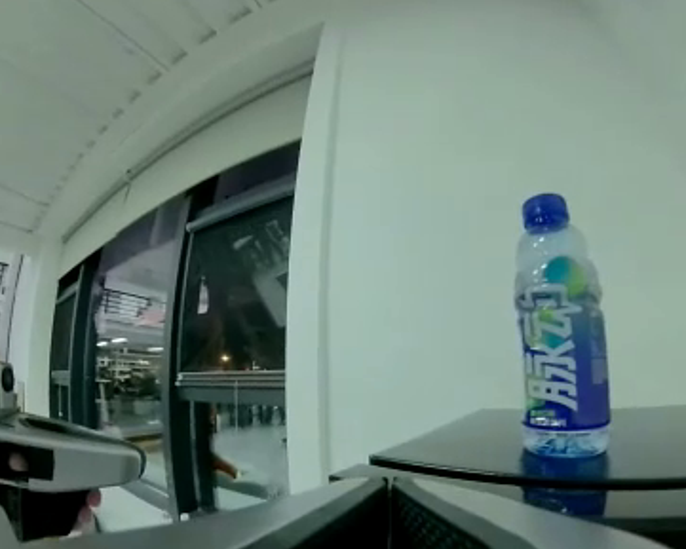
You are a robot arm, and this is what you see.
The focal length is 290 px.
Input: How far is the bottle from me, looking through this camera? Give it in feet. Just the number. Not visible? Then just say "N/A".
Output: 0.5
Input: which is nearer, the spot at pixel (156, 299) or the spot at pixel (200, 435)
Output: spot at pixel (200, 435)
Input: Locate the can and estimate the distance from the camera (feet). Not visible? Then just say "N/A".
Output: N/A
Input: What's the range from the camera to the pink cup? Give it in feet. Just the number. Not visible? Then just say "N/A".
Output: N/A
Input: What distance separates the spot at pixel (217, 310) from the camera? Give it in feet. Just the number.
Output: 4.3
